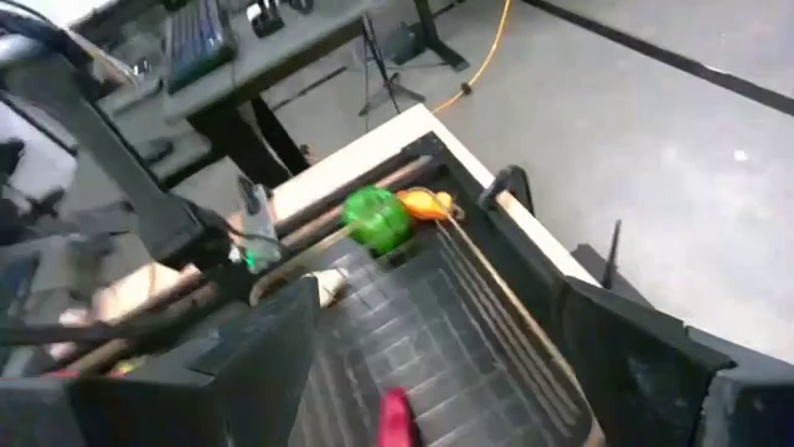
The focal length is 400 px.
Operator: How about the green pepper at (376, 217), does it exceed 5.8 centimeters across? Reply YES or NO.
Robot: YES.
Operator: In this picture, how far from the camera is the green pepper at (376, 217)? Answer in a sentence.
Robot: From the viewpoint of this photo, the green pepper at (376, 217) is 50.4 centimeters away.
